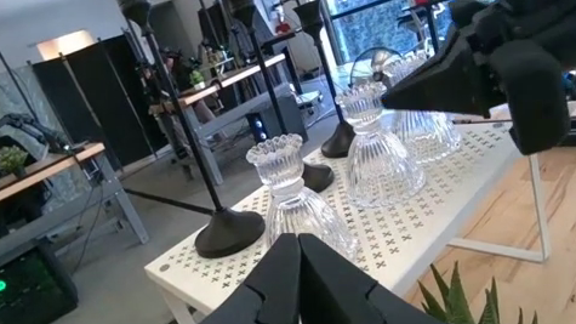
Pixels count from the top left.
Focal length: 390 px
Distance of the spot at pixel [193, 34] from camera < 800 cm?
yep

